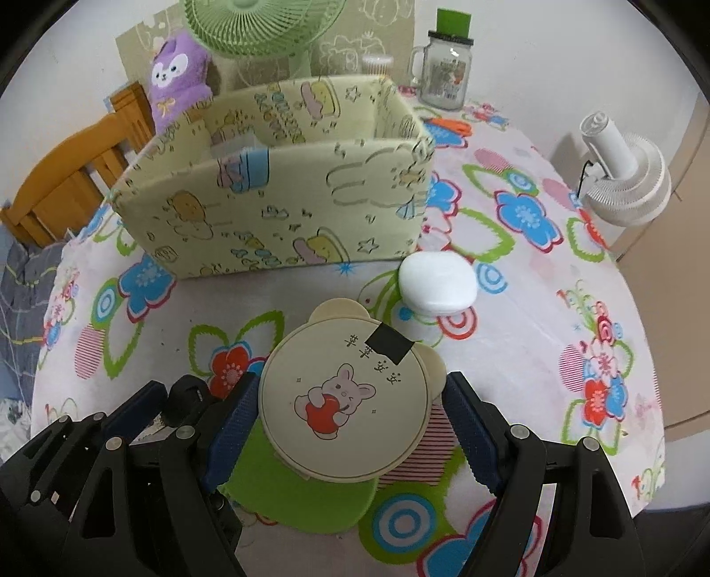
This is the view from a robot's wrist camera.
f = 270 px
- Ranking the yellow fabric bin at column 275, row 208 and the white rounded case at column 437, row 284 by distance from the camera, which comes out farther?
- The white rounded case
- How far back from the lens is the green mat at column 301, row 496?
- 0.122 m
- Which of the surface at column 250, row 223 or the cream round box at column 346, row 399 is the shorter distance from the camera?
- The cream round box at column 346, row 399
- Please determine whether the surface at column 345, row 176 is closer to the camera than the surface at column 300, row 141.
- Yes
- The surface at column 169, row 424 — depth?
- 0.119 m
